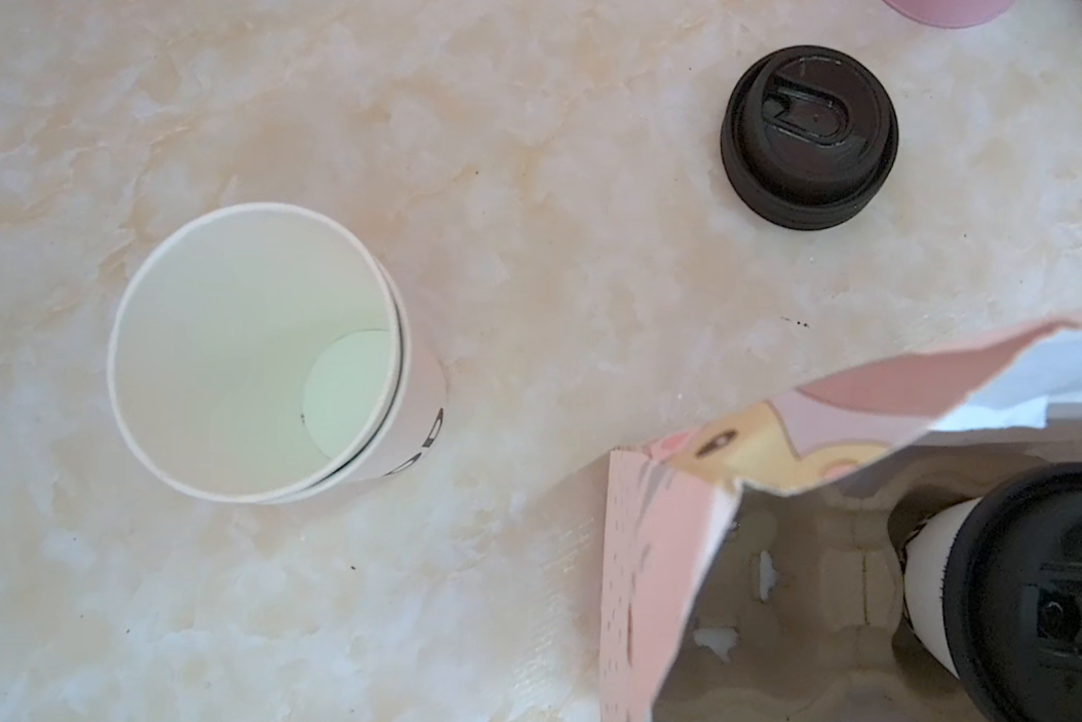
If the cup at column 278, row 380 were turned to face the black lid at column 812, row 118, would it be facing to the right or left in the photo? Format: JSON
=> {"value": "right"}
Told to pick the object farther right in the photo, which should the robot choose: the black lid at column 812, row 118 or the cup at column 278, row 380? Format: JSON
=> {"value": "the black lid"}
